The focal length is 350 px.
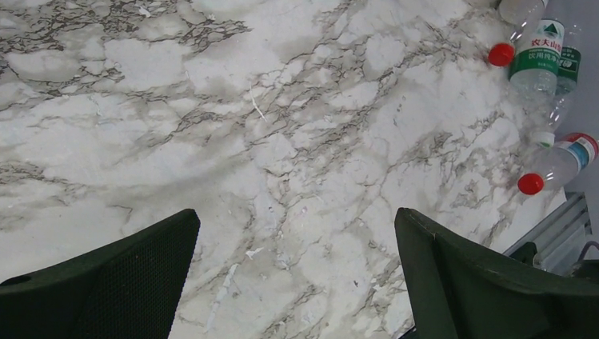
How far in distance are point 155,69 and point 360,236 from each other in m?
0.262

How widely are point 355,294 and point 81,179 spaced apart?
284 mm

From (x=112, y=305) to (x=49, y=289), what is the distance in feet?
0.069

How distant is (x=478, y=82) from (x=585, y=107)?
26.8cm

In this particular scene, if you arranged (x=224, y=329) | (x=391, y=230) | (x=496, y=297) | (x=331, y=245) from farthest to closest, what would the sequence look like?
1. (x=391, y=230)
2. (x=331, y=245)
3. (x=224, y=329)
4. (x=496, y=297)

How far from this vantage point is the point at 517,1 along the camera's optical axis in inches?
20.24

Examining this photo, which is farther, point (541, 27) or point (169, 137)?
point (541, 27)

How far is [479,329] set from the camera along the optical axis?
7.7 centimetres

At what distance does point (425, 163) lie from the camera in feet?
1.461

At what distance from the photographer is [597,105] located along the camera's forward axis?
0.590 m

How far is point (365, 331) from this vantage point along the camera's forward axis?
1.261 ft

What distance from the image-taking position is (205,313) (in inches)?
11.73

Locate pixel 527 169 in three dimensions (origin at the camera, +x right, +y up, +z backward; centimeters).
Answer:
(39.0, 0.1, -57.5)

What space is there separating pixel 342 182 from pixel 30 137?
0.887 ft

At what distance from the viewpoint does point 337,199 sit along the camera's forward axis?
1.221ft

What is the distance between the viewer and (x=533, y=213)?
0.579 meters

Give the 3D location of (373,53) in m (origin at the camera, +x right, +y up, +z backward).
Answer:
(0.088, 0.137, -0.408)

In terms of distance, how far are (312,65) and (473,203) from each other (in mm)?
315

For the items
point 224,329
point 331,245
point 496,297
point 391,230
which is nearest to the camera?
point 496,297

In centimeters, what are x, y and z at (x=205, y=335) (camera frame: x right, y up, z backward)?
(-8.1, -14.2, -29.7)

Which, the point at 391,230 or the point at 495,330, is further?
the point at 391,230

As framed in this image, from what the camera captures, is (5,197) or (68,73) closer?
(5,197)

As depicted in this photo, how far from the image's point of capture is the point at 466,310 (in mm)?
83
